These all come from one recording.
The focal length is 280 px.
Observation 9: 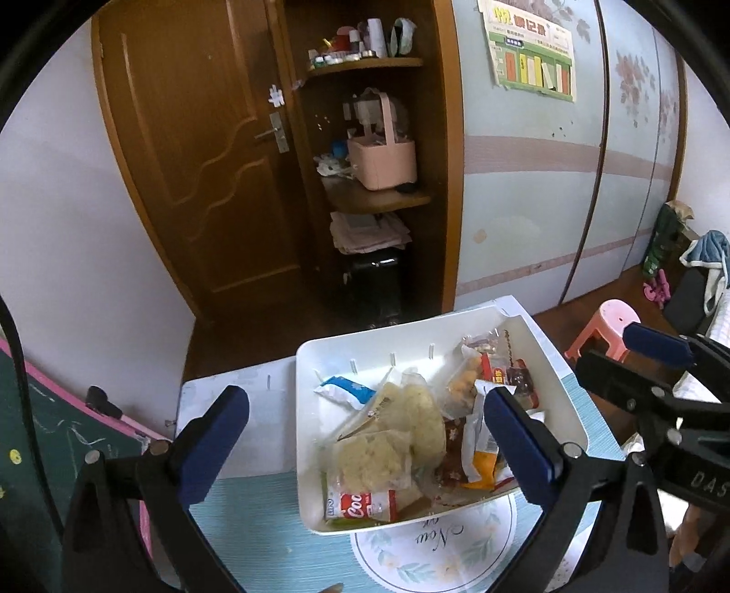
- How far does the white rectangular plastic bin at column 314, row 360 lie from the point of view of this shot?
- about 38.5 centimeters
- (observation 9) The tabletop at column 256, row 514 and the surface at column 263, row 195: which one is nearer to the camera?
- the tabletop at column 256, row 514
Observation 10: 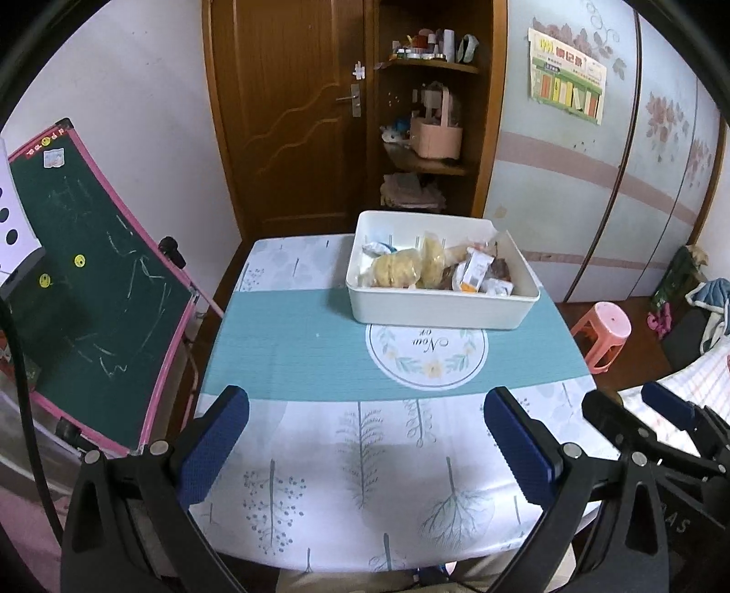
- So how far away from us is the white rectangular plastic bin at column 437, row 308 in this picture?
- about 41.7 centimeters
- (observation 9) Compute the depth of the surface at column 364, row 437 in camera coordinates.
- about 27.6 centimeters
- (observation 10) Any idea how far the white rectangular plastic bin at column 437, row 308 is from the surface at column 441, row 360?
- about 8.0 centimeters
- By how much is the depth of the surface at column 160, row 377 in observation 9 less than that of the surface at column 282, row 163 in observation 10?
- 40.7 centimeters
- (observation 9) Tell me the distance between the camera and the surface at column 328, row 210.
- about 130.1 centimeters
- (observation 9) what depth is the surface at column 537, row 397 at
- about 31.2 centimeters
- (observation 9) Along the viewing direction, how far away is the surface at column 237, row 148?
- about 100.4 centimeters
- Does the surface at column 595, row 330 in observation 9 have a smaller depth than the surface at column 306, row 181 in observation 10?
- yes
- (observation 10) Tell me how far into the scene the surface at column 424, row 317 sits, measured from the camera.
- about 43.8 centimeters
